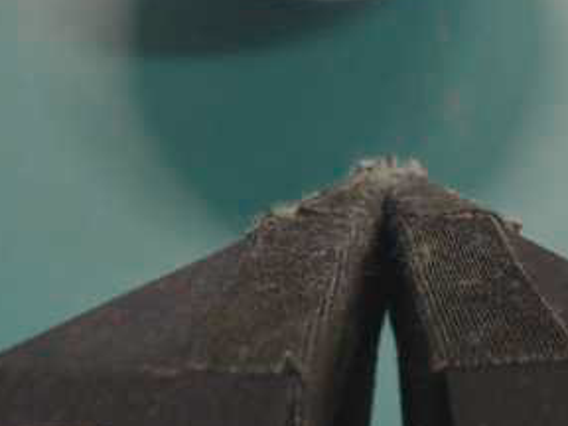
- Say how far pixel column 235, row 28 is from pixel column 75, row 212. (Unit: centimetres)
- Somewhere around 7.6 centimetres.
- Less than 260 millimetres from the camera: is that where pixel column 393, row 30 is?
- Nope
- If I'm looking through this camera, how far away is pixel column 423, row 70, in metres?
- 0.369 metres or so.
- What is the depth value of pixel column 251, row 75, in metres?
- About 0.371 metres.
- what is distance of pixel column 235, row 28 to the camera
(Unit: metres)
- Roughly 0.380 metres from the viewpoint.
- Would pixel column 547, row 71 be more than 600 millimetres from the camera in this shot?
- Nope
